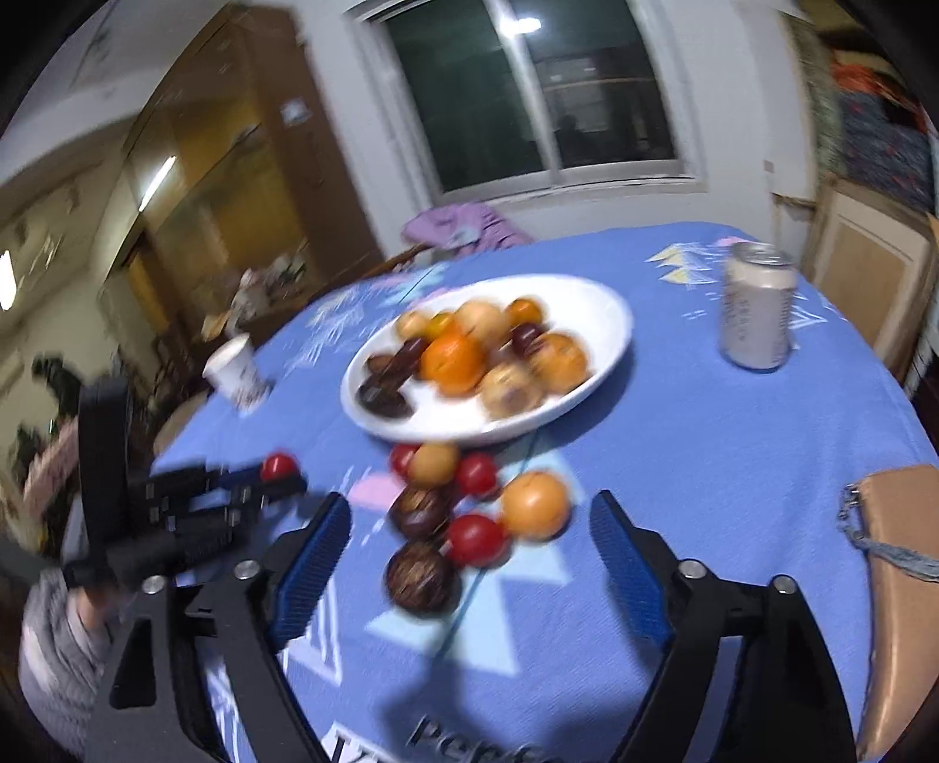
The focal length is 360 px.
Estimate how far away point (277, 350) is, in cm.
57.1
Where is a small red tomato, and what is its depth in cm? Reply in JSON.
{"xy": [477, 539], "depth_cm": 17.1}
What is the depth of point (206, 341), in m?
1.393
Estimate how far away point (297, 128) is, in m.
0.950
